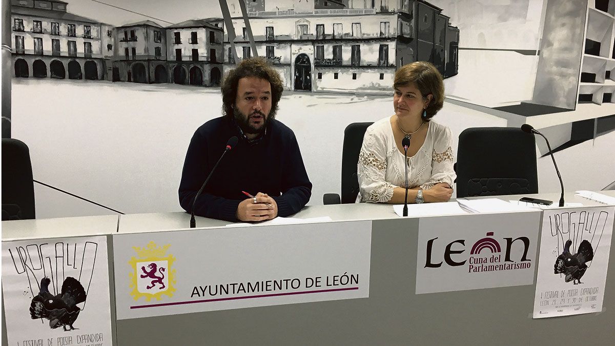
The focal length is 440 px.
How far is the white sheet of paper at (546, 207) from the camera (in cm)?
169.4
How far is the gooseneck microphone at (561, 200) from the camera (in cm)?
177.1
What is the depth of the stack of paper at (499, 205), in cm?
166.5
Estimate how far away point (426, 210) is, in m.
1.61
